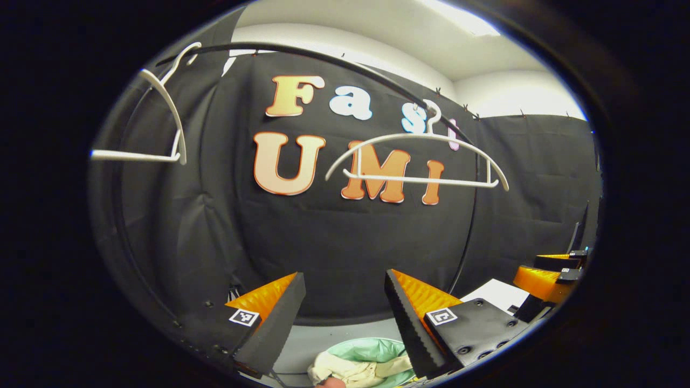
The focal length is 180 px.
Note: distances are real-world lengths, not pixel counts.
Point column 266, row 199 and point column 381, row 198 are 546 mm apart.
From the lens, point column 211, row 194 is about 643 mm away.
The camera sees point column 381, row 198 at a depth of 839 mm.
